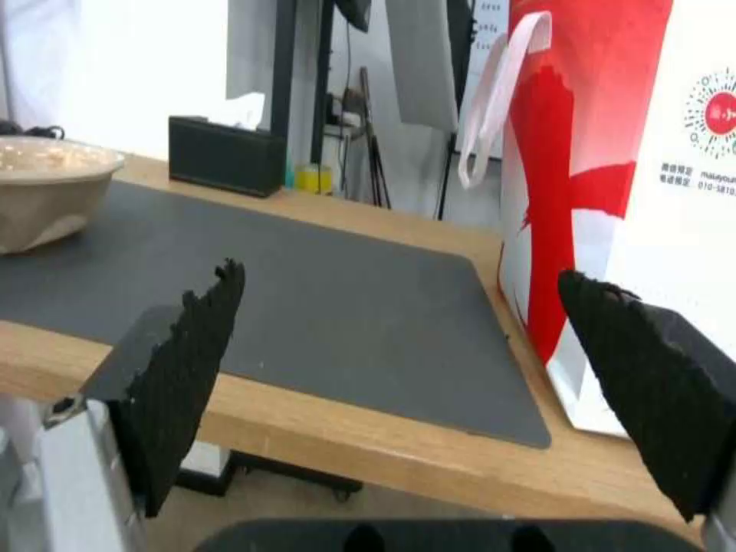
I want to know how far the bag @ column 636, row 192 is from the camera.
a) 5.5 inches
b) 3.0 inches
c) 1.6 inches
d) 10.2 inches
d
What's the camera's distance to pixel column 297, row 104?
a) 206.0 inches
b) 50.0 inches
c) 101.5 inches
b
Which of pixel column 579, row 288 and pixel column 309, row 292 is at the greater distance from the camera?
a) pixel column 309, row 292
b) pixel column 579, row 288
a
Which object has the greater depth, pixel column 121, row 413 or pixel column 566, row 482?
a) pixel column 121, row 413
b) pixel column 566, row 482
b
